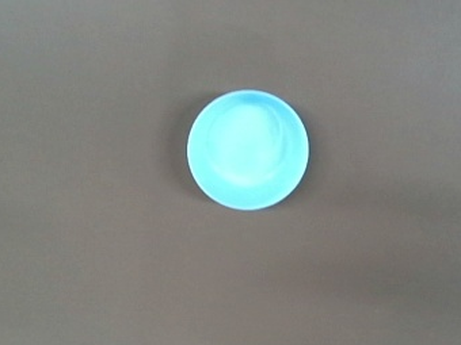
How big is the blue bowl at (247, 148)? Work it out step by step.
True span ≈ 12.4 cm
Edges: (186, 150), (309, 150)
Span in pixels = 309 - 186 = 123 px
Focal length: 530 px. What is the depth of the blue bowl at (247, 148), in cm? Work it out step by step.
Distance from the camera = focal length · true span / span in pixels = 530 · 12.4 / 123 = 53.4 cm
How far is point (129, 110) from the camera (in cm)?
54.5
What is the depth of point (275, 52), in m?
0.53
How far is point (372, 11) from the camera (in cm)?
52.4
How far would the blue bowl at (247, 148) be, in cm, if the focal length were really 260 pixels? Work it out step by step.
Distance from the camera = focal length · true span / span in pixels = 260 · 12.4 / 123 = 26.2 cm
